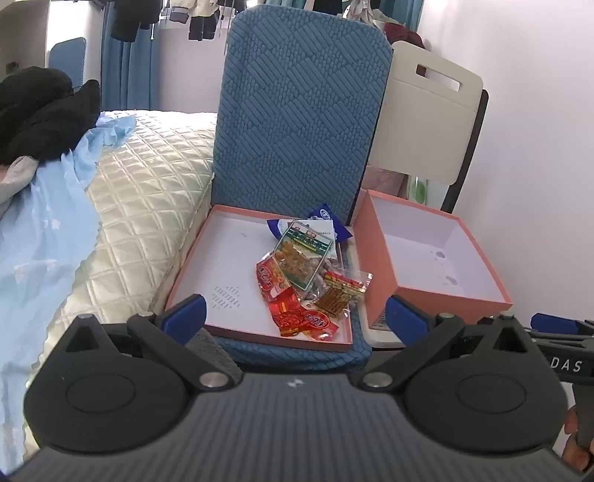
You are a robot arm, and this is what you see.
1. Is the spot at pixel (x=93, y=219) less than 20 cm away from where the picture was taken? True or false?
False.
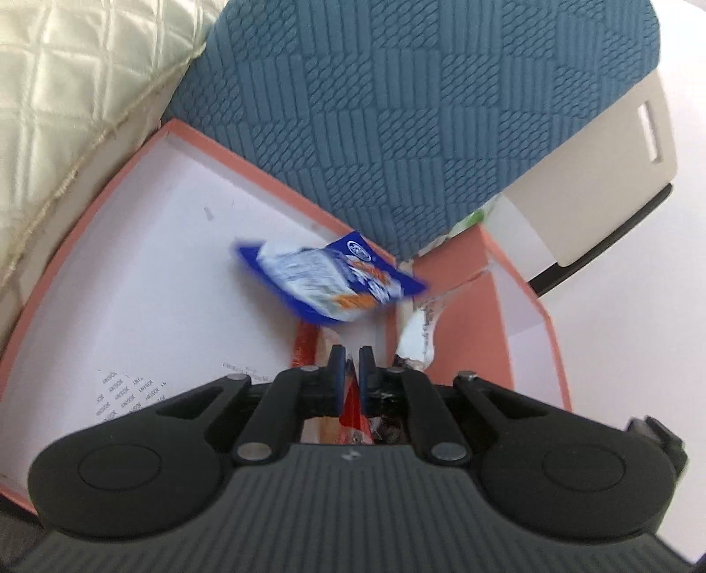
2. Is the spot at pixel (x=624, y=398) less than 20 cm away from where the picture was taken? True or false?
False.
